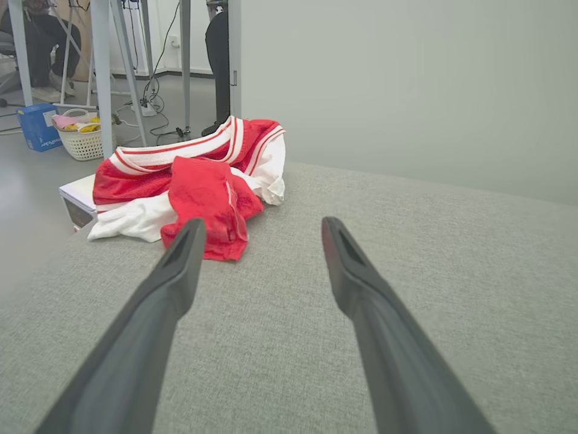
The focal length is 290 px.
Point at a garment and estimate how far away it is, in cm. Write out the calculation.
Position in the image: (194, 181)
Opposite edges: (170, 203), (251, 217)
Size in pixels = sqrt((251 - 170)^2 + (217 - 203)^2) = 82 px
True size ≈ 7.9 cm
Depth = focal length * true size / size in pixels = 290 * 7.9 / 82 = 27.9 cm
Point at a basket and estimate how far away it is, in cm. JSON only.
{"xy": [86, 135], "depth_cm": 115.4}
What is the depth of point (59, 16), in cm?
176.3
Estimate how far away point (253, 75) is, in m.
0.640
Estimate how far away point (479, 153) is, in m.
0.554
